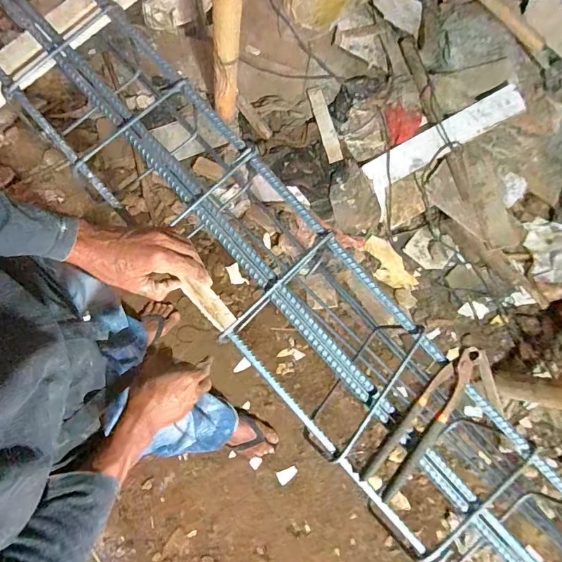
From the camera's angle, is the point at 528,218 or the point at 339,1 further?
the point at 528,218

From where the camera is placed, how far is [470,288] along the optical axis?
4.687 feet

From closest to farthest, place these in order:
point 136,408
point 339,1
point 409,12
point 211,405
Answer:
point 136,408
point 211,405
point 339,1
point 409,12

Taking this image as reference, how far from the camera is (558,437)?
54.41 inches

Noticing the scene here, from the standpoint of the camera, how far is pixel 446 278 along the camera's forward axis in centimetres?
143.4

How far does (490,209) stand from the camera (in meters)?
1.44

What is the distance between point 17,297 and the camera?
37.6cm

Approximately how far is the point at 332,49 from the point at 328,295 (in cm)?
80.8

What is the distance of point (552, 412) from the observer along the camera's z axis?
1.40 m

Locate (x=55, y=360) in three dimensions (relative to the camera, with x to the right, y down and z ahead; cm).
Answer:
(-21.4, 7.5, 35.7)

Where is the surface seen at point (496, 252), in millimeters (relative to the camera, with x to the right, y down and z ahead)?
(688, -97, 1430)

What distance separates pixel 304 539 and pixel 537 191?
1.37 metres

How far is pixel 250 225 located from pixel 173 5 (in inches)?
31.83

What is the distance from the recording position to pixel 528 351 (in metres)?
1.43

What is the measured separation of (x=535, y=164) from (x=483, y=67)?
1.241 ft

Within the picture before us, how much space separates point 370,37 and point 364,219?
1.999 feet

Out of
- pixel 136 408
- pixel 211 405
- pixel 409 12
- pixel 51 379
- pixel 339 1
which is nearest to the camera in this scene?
pixel 51 379

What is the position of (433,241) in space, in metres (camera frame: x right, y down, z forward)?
(0.501, -0.141, 1.451)

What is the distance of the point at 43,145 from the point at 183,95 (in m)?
0.54

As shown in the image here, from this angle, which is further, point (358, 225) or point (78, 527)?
point (358, 225)

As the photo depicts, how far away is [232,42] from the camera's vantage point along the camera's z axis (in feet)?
3.36

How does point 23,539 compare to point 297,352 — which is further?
point 297,352

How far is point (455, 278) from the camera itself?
143.6 centimetres
